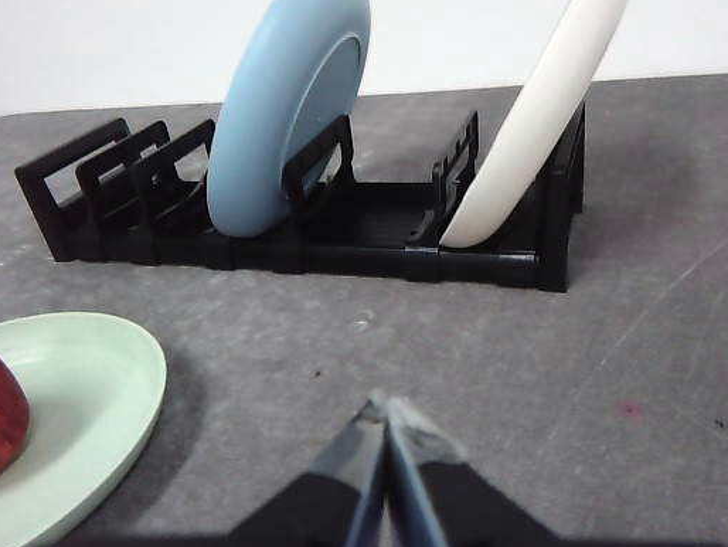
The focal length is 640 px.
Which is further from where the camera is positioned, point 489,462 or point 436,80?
point 436,80

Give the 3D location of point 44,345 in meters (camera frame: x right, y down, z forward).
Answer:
(-0.193, 0.043, 0.395)

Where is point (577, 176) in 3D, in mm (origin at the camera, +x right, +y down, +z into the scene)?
(147, -67, 439)

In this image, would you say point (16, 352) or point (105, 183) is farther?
point (105, 183)

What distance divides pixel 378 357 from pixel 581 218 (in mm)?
195

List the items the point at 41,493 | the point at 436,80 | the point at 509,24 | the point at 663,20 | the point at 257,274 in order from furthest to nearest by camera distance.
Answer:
the point at 436,80, the point at 509,24, the point at 663,20, the point at 257,274, the point at 41,493

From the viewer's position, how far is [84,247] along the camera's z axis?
1.693 ft

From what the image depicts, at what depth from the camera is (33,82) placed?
958 mm

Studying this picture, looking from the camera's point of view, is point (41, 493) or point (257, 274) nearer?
point (41, 493)

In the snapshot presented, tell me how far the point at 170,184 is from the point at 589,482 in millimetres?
396

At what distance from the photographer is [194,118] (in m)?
0.837

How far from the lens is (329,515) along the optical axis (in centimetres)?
8.3

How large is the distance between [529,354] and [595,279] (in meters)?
0.081

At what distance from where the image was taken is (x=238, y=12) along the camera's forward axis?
80.8cm

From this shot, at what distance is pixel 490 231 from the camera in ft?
1.192

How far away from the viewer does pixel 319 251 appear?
43.7cm

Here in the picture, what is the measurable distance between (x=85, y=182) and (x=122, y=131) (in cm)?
9.0

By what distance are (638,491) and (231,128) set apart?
27.2 cm

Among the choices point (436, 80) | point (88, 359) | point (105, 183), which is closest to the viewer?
point (88, 359)

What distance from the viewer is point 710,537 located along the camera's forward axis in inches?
9.01

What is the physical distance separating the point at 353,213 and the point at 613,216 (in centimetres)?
19.5

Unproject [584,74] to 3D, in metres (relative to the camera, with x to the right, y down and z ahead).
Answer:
(0.104, -0.094, 0.301)

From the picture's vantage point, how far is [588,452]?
0.272 metres
